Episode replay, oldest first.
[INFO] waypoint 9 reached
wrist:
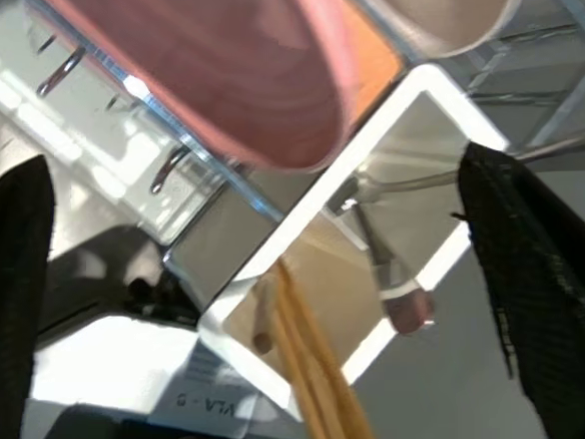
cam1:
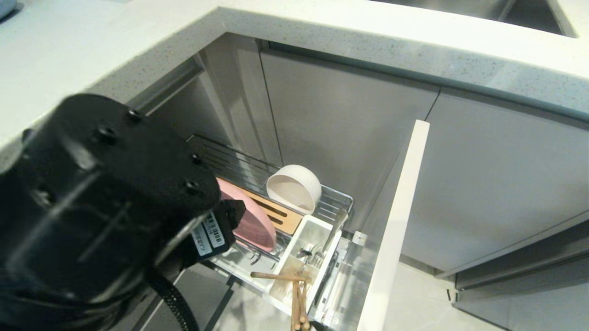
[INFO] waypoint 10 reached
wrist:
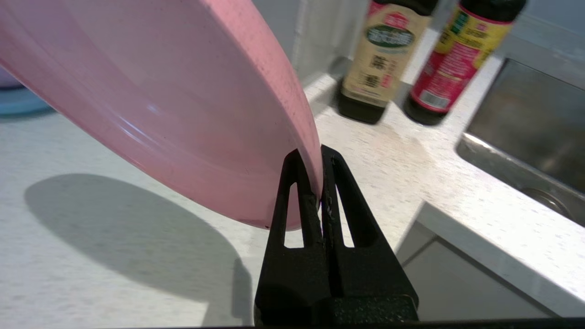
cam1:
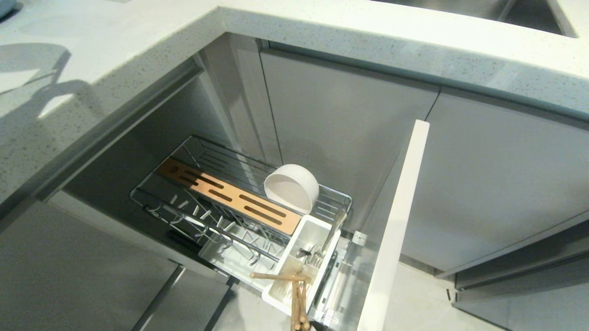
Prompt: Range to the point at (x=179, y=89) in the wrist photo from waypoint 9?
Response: 290 millimetres

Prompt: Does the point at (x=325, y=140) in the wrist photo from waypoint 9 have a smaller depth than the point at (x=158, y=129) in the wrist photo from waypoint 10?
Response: no

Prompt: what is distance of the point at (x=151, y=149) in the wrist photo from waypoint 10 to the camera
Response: 199 millimetres

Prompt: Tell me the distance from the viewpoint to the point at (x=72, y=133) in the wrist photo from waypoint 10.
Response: 340 millimetres

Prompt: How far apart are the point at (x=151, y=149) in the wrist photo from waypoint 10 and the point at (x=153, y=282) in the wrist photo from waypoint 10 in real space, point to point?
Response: 122 millimetres

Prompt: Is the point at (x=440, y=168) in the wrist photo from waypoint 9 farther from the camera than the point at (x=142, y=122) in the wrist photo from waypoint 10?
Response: yes

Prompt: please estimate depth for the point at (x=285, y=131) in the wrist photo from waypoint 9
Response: 269 millimetres

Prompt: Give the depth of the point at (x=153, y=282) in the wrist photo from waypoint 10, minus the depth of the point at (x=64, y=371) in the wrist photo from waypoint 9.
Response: -361 millimetres

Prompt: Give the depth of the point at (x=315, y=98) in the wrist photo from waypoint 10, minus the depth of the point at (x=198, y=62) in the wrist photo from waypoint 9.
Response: 87 millimetres

